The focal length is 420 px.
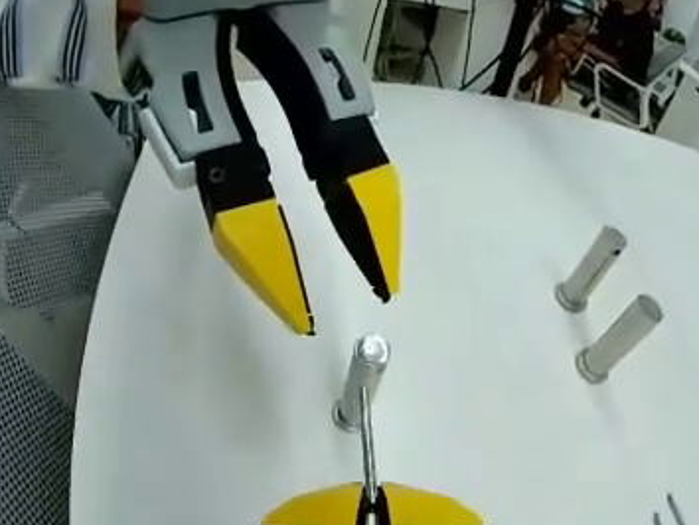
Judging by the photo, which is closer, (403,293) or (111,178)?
(403,293)

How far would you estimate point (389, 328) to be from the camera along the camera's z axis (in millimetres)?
234

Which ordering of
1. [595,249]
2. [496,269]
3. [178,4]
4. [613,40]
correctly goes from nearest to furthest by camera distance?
[178,4] → [595,249] → [496,269] → [613,40]

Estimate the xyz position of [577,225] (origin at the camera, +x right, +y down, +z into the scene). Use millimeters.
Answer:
(202, -36, 334)

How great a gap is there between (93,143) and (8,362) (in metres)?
0.184

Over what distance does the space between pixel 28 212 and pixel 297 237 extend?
0.191 m

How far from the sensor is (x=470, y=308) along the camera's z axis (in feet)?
0.825

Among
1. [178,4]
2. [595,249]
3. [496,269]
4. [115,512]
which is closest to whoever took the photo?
[178,4]

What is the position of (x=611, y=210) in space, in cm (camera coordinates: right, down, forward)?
(26.6, -5.9, 36.7)

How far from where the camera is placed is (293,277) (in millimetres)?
133

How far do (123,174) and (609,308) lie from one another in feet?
1.313

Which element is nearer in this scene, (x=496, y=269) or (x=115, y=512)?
(x=115, y=512)

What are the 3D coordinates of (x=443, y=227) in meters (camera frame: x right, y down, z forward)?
(0.069, -0.026, 0.302)

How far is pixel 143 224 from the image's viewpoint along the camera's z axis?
27.0 centimetres

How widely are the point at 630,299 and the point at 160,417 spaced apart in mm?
337

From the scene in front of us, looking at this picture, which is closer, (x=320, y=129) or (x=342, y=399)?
(x=320, y=129)

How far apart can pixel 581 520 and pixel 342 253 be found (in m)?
0.214

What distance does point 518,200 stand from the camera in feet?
1.131

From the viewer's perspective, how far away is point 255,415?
18.9 centimetres

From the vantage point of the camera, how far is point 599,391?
0.719ft

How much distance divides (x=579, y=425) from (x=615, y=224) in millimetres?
237

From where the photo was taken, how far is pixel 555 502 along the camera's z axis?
0.169 m

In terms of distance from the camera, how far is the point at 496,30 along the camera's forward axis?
166.1 centimetres
